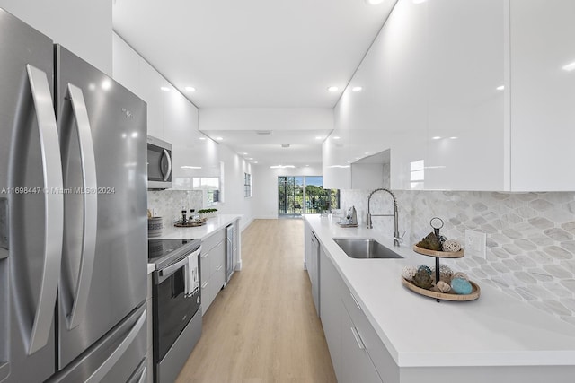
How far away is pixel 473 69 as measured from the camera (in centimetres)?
90

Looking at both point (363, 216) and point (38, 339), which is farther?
point (363, 216)

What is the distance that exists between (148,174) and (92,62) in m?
1.12

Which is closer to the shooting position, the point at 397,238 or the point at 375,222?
the point at 397,238

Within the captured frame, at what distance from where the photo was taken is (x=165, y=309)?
1801 mm

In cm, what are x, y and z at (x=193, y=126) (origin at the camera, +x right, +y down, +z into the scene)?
(-127, -89, 358)

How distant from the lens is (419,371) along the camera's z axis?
80 centimetres

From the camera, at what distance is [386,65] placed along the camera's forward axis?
175 cm

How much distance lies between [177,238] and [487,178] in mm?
2461

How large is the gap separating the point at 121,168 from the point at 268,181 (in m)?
10.4

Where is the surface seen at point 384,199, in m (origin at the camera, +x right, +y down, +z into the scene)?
(0.99, 0.08, 2.68)

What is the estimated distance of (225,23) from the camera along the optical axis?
186 cm

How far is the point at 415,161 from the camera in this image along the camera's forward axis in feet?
4.38

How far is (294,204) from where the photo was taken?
11.7 meters

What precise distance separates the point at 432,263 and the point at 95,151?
1820mm

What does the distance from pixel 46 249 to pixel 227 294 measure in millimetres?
2974

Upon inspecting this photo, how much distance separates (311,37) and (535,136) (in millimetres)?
1708

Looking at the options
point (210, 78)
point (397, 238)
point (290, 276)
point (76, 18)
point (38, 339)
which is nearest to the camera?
point (38, 339)

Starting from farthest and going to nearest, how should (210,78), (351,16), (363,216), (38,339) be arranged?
(363,216) → (210,78) → (351,16) → (38,339)

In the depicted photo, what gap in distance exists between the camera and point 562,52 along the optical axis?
76 centimetres

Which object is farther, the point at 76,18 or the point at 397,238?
the point at 397,238

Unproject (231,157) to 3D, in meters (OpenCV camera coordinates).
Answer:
(-1.54, -0.94, 7.28)

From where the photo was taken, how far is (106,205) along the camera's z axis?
1.00m
